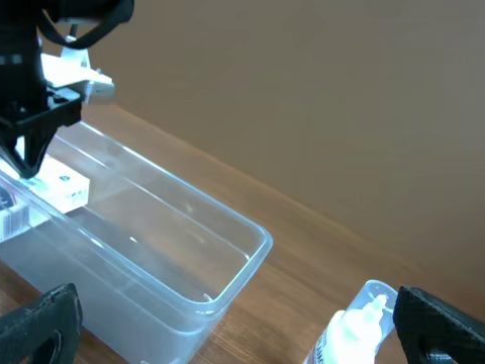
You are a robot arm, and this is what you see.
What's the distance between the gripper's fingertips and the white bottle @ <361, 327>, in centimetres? About 16.1 cm.
